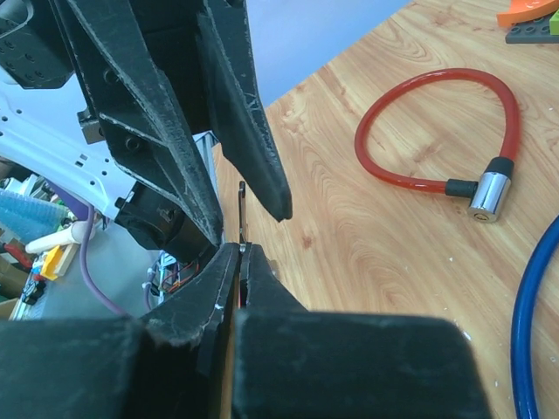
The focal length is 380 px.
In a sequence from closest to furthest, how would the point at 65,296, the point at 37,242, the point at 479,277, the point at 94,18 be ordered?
the point at 94,18 < the point at 479,277 < the point at 65,296 < the point at 37,242

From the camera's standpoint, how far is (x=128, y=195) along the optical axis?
0.444 m

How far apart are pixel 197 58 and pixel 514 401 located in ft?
0.984

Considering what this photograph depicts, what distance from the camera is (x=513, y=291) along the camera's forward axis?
310 millimetres

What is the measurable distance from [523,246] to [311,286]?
7.83 inches

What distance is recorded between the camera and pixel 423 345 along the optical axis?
33mm

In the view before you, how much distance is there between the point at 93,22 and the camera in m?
0.113

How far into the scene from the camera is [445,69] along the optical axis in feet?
1.591

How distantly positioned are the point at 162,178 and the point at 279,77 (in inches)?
24.43

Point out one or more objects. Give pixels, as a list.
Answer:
- small silver key [242, 214]
- red cable lock [445, 131]

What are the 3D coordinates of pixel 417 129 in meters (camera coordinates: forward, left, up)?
(0.465, -0.167, 0.097)

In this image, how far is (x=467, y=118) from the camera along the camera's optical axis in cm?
43.4

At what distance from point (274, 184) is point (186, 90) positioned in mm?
66

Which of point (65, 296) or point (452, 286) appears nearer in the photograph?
point (452, 286)

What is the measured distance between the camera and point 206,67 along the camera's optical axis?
0.472 ft

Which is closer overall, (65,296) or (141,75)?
(141,75)

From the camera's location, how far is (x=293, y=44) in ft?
2.262

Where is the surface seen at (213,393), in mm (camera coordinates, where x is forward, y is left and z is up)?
(67, 12, -33)
